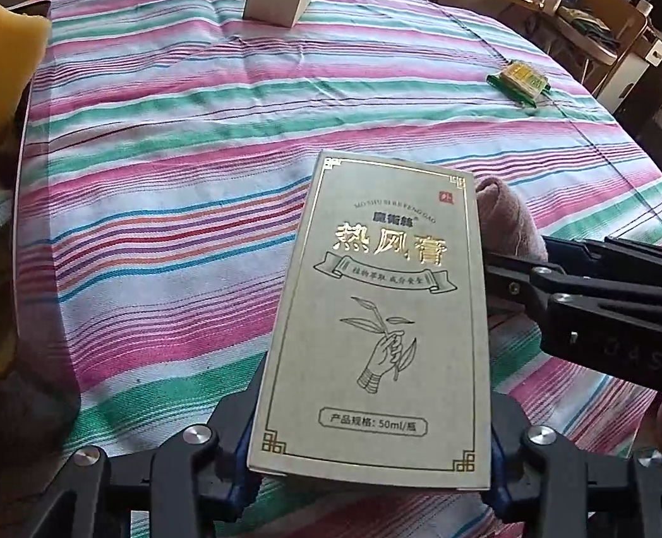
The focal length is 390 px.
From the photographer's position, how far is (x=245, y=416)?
0.277ft

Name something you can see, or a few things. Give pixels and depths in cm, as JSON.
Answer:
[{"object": "pale ointment box", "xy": [383, 321], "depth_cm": 9.1}]

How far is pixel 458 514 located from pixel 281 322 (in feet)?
0.36

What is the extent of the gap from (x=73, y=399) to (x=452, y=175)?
14.9cm

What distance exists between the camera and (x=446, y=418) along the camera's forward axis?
0.08 meters

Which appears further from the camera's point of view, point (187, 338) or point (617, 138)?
point (617, 138)

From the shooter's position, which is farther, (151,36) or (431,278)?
(151,36)

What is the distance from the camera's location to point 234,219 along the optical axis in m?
0.17

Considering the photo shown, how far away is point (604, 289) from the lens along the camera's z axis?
0.11 meters

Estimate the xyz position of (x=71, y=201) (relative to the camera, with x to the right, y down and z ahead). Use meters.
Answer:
(-0.126, -0.031, 0.155)

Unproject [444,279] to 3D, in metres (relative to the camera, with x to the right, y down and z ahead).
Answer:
(0.029, 0.003, 0.098)

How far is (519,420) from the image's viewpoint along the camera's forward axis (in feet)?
0.27

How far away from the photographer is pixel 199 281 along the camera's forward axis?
0.498 ft

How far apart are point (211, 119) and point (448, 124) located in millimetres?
176

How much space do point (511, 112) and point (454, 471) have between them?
0.35m

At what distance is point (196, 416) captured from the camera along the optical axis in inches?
4.77

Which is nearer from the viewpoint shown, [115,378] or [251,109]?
[115,378]

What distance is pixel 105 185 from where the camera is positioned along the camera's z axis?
0.544ft
